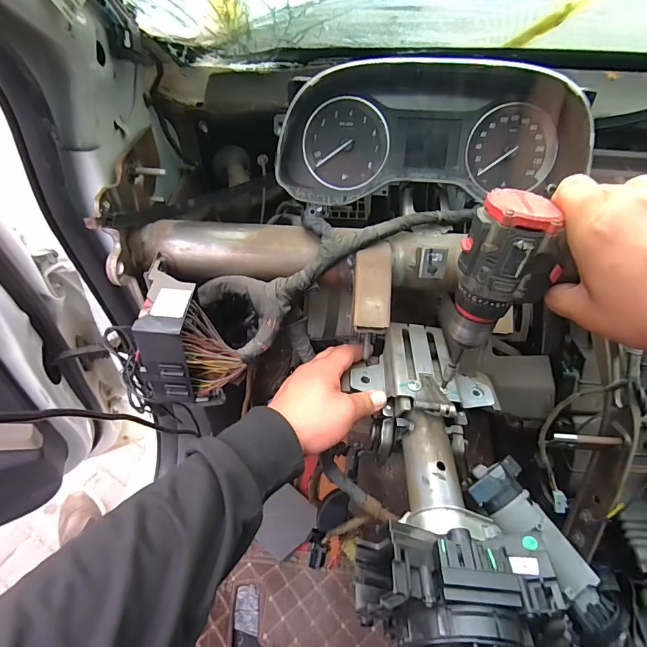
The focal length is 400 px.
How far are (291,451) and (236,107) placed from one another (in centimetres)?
44.3

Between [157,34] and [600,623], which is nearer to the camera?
[600,623]

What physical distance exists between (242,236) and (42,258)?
10.78 inches

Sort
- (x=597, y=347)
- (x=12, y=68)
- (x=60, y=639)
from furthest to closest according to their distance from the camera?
(x=597, y=347) → (x=12, y=68) → (x=60, y=639)

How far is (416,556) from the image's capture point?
280 millimetres

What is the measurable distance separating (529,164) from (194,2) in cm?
38.5

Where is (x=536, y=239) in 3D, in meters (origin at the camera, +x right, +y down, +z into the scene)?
(0.152, -0.060, 0.283)

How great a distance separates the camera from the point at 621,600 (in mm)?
586

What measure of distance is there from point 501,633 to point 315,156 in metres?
0.469

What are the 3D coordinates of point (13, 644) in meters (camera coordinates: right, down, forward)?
(-0.164, 0.170, 0.210)

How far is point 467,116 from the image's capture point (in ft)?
1.461

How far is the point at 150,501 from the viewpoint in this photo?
0.284m

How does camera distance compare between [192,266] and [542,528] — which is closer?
[542,528]

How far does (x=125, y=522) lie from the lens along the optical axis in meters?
0.270

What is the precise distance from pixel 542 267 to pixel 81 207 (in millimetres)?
440

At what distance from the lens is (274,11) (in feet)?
1.324

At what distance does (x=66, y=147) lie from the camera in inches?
14.86

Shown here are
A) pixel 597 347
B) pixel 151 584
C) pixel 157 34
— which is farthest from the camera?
pixel 597 347

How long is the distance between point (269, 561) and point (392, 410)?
1.570 feet

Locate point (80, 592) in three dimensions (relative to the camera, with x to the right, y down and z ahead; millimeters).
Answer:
(-145, 160, 236)

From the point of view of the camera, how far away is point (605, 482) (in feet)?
1.683

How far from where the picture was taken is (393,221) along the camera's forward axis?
43.7 centimetres

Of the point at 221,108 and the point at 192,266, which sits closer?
the point at 192,266
